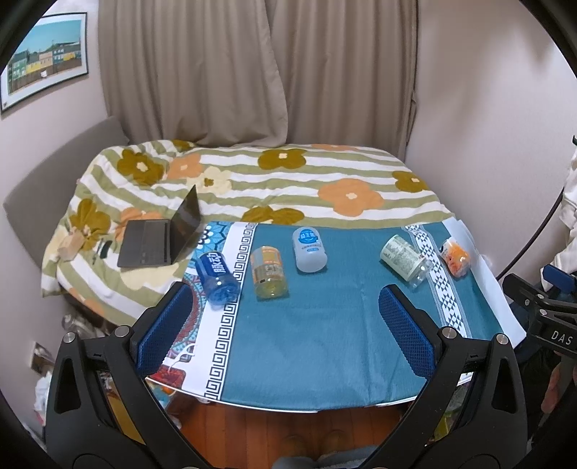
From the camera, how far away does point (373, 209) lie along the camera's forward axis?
2.904ft

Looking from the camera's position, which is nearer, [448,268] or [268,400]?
[268,400]

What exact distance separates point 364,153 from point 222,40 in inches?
45.14

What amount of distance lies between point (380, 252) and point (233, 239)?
13.37 inches

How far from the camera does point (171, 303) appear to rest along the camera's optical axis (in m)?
0.086

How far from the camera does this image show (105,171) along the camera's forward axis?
0.848 meters

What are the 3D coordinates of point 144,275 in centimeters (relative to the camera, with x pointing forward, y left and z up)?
(62.9, 48.6, -18.1)

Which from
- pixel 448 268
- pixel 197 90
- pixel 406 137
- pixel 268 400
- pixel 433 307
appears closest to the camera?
pixel 268 400

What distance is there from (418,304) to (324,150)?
1.090m

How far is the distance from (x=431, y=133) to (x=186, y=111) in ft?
5.300

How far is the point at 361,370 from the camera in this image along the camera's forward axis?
0.278 m

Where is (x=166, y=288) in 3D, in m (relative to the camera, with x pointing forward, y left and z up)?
(0.618, 0.386, -0.215)

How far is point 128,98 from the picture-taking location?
1.094 metres

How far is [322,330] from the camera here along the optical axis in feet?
1.119

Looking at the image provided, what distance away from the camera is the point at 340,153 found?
124.5 cm

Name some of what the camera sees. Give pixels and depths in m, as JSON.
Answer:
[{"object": "teal woven cloth", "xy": [325, 336], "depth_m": 0.332}]

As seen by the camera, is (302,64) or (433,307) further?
(302,64)

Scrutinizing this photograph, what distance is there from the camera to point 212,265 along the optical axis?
37.1 cm
